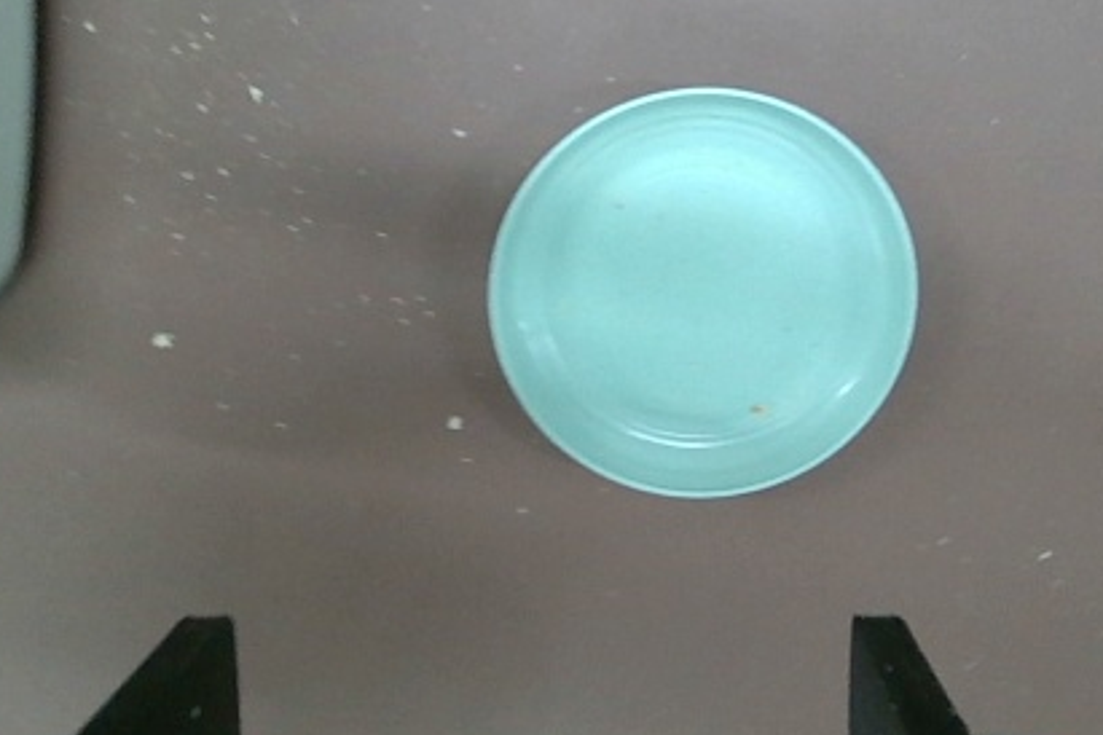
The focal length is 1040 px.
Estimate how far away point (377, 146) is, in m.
0.496
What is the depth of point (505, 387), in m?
0.522
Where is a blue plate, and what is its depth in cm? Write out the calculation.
Pixel: (707, 285)
Edges: (489, 292), (916, 292)
Apparent size = 916 − 489 = 427 px
Actual size ≈ 20.1 cm
Depth = focal length × actual size ÷ apparent size = 1040 × 20.1 ÷ 427 = 49.0 cm
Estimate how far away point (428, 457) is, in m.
0.531
